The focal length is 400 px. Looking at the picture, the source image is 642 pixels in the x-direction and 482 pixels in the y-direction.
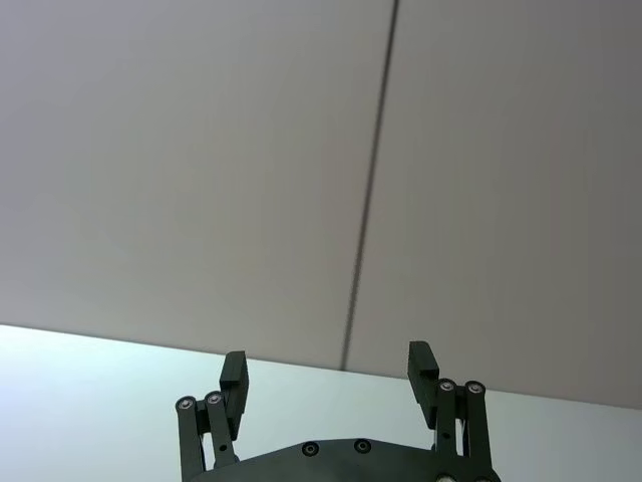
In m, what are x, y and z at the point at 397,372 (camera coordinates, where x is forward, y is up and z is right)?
(0.455, -0.151, 0.092)

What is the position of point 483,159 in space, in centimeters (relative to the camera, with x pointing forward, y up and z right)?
(36.4, 7.6, 15.2)

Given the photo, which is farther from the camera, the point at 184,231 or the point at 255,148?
the point at 184,231

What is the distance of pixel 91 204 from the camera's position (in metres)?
0.43

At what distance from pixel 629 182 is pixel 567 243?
7.4 cm

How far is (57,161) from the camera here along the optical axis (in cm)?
41.4

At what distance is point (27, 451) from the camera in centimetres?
33.5

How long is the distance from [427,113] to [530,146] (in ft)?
0.32

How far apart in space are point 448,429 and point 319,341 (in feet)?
1.10

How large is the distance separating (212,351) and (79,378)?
13.9cm

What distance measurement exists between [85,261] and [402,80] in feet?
1.29

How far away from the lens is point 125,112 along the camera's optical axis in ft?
1.27

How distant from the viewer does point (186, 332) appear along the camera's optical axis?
469 millimetres

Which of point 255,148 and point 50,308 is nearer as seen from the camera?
point 255,148

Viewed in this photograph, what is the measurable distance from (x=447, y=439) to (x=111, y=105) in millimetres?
410

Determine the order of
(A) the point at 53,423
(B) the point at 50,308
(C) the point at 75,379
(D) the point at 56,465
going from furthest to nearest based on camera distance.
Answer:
(B) the point at 50,308 → (C) the point at 75,379 → (A) the point at 53,423 → (D) the point at 56,465

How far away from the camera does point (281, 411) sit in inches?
15.48

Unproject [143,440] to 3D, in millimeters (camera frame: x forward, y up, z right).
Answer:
(352, -179, -157)

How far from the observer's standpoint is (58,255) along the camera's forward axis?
17.84 inches

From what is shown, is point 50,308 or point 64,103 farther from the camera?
point 50,308

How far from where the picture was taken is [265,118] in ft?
1.23

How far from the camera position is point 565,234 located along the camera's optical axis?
0.38 m

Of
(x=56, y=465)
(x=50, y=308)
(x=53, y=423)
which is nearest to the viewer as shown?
(x=56, y=465)
